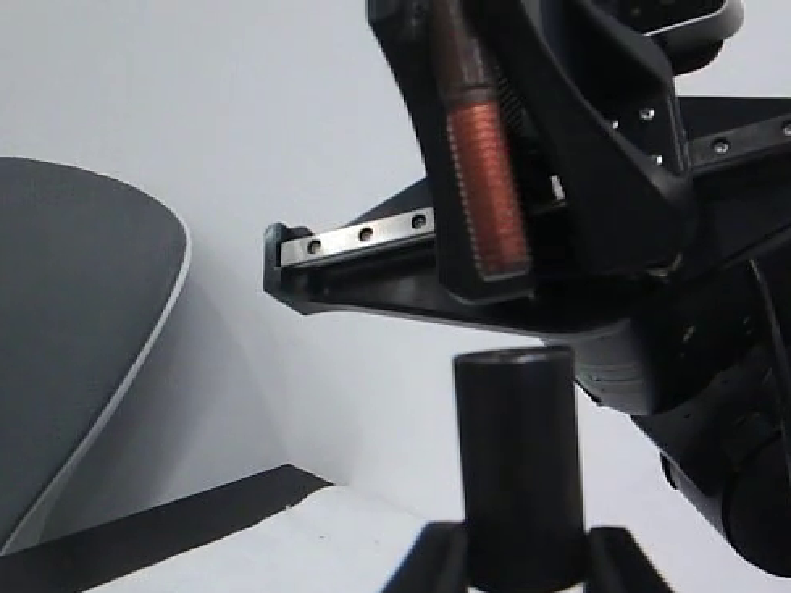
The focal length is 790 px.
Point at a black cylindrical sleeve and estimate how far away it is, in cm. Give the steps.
Position in the image: (517, 469)
Edges: (462, 477), (579, 468)
Size in pixels = √((579 − 462)² + (477 − 468)²) = 117 px
Real size ≈ 1.7 cm
Depth = focal length × real size ÷ size in pixels = 790 × 1.7 ÷ 117 = 11.5 cm
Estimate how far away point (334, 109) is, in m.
0.74
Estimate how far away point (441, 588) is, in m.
0.09
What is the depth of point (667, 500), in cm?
71.5
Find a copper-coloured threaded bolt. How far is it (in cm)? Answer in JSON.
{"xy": [483, 180], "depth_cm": 13.9}
